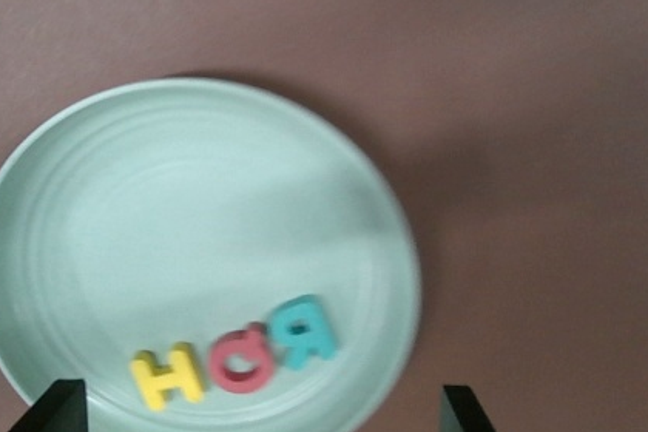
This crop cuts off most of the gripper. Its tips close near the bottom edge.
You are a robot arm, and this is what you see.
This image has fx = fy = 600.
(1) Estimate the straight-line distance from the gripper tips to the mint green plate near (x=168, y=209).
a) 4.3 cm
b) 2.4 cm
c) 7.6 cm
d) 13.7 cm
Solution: d) 13.7 cm
